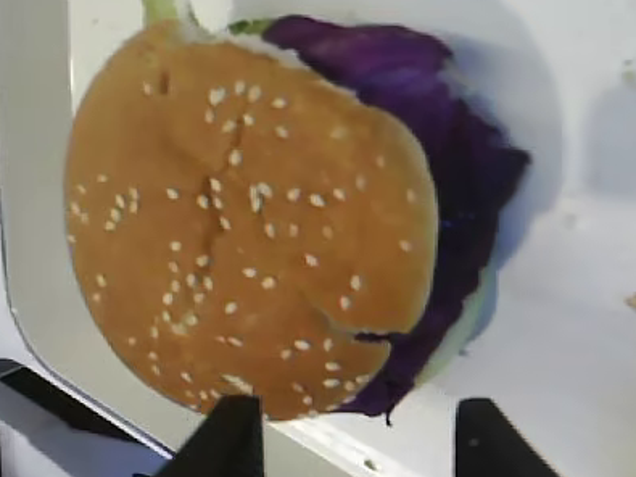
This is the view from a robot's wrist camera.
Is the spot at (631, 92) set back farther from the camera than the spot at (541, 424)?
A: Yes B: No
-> B
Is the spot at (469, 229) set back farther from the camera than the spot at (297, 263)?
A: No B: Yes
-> B
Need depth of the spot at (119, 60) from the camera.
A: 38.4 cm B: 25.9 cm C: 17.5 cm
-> C
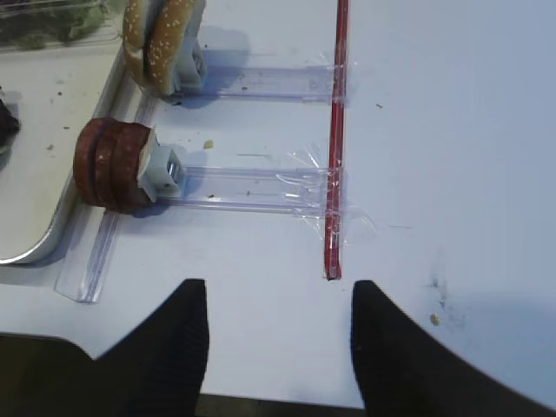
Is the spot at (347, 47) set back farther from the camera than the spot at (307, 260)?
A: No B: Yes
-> B
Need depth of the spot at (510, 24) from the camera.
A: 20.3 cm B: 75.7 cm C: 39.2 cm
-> C
